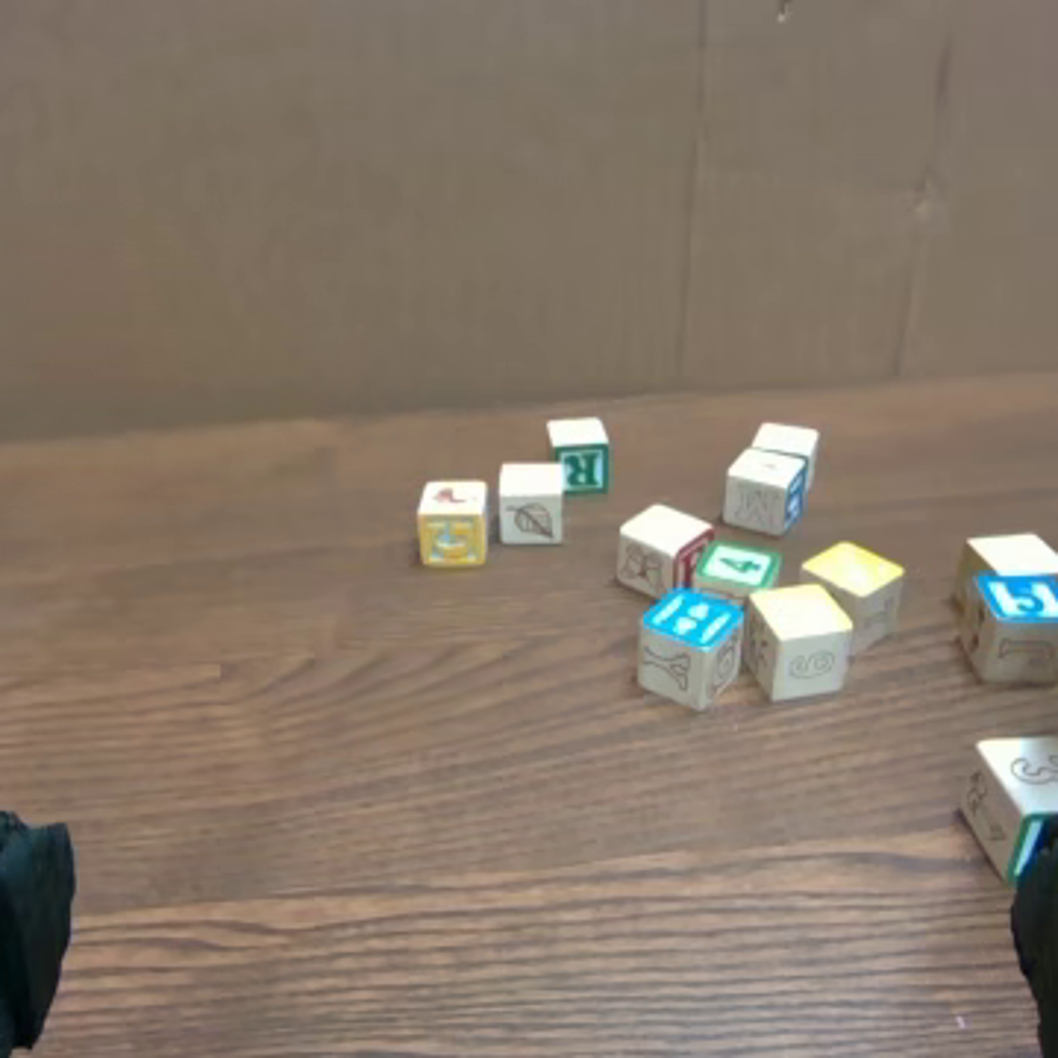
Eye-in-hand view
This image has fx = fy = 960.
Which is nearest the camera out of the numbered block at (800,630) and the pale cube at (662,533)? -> the numbered block
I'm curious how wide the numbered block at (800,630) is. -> 36 mm
